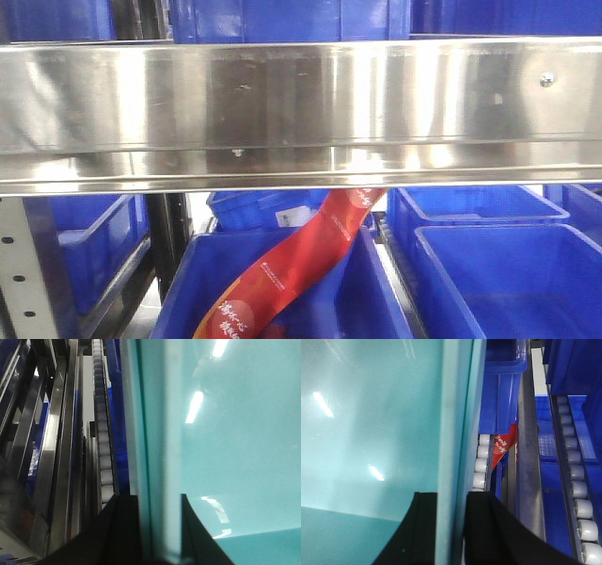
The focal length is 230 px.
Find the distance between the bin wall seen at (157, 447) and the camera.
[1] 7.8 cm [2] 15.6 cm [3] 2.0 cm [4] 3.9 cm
[1]
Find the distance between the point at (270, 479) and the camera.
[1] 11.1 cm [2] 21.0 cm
[2]
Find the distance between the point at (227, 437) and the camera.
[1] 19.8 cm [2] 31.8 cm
[1]
